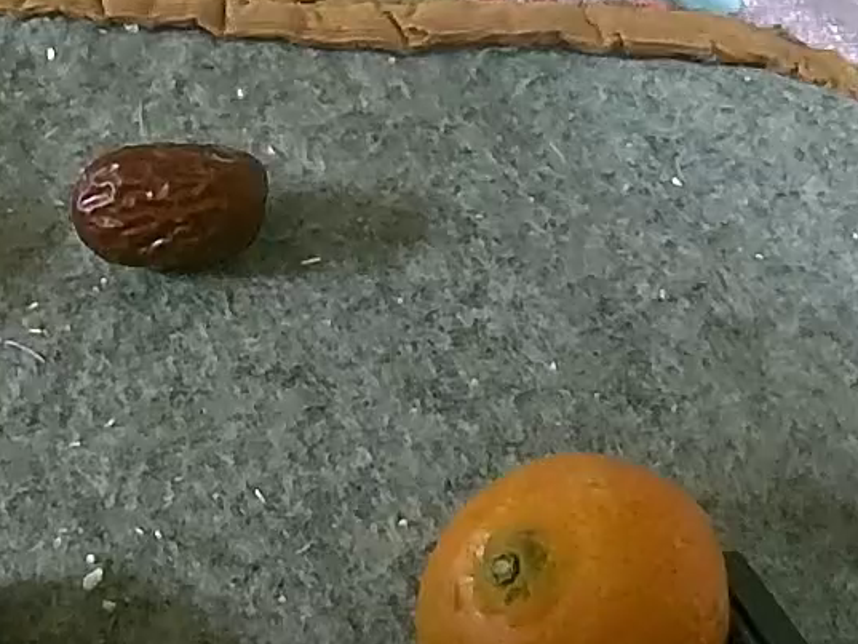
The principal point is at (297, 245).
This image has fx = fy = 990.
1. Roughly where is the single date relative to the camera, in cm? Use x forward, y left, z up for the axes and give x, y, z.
(13.7, 2.0, 1.5)
